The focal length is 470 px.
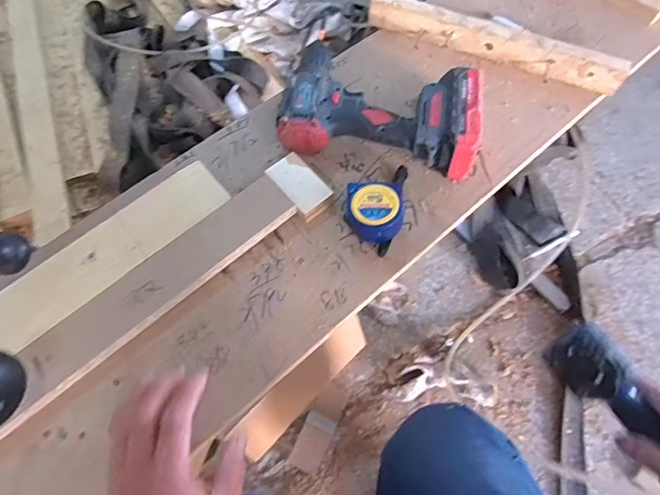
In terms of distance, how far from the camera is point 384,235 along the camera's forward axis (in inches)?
19.04

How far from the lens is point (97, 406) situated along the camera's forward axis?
449 mm

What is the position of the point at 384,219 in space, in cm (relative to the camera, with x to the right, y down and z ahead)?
(5.6, -3.0, 47.4)

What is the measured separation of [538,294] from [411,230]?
53.1 cm

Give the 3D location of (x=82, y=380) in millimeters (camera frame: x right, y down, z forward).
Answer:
(-232, 123, 449)

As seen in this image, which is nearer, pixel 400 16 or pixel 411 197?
pixel 411 197

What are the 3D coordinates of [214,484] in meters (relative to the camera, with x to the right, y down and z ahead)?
(-0.084, 0.172, 0.356)

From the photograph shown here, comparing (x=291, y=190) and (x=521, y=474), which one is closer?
(x=521, y=474)

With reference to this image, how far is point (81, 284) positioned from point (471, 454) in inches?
15.71

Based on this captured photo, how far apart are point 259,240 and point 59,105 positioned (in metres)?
0.825

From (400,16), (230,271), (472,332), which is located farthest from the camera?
(472,332)

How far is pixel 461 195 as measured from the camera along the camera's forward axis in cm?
52.7

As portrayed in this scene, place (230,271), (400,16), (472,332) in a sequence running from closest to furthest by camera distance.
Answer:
1. (230,271)
2. (400,16)
3. (472,332)

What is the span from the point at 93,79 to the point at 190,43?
0.249 metres

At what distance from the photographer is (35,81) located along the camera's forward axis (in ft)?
3.373

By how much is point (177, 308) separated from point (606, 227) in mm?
919

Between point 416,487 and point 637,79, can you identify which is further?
point 637,79

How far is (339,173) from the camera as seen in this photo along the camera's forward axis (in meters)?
0.541

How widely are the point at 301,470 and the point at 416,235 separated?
0.491m

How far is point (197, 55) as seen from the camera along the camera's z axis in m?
1.065

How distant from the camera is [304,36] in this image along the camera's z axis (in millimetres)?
1219

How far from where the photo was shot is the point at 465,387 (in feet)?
2.649

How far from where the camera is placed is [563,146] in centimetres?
104.7
